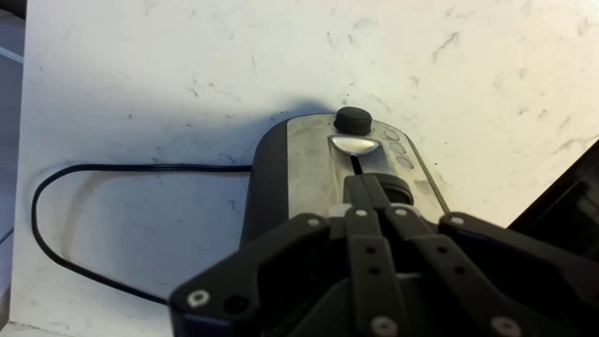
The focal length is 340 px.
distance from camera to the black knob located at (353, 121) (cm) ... 25
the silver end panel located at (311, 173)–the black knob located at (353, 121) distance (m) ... 0.06
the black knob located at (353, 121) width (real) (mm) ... 27
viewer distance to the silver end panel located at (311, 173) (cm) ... 21
